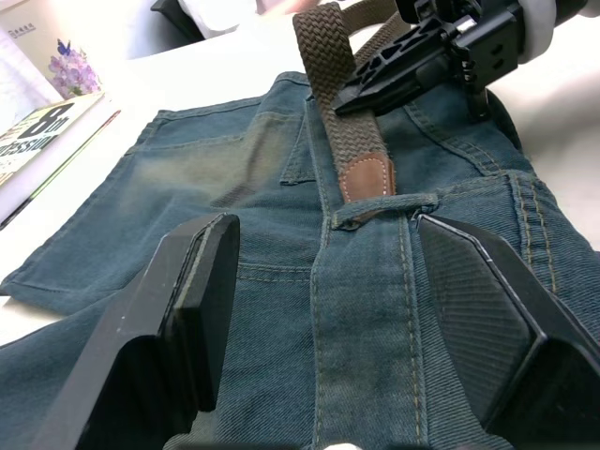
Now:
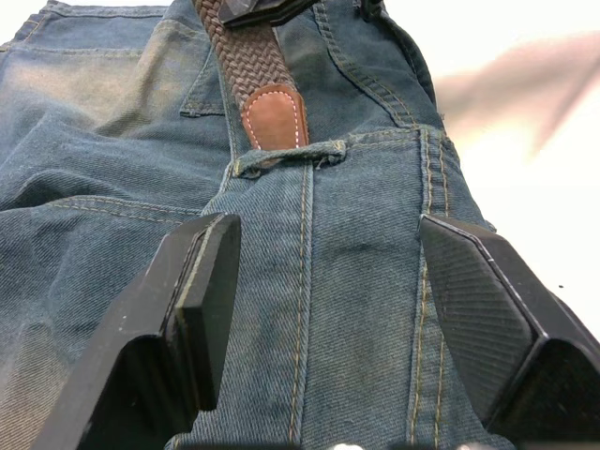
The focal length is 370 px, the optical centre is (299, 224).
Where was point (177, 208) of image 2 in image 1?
[287, 267]
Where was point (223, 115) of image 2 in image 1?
[315, 180]
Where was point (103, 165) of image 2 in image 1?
hidden
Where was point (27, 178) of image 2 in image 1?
hidden
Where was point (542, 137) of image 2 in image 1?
out of view
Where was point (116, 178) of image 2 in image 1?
hidden
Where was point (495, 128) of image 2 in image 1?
out of view
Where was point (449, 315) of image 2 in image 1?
on the gripper
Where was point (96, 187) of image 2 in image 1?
hidden
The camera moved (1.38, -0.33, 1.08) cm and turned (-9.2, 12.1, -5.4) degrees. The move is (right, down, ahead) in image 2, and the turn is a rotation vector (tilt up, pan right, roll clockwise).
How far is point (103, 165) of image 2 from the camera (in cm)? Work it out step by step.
Match in image 1: hidden, so can't triangulate
Depth ≈ 21.2 cm
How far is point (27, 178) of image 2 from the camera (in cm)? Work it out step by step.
Match in image 1: hidden, so can't triangulate
Depth ≈ 20.7 cm
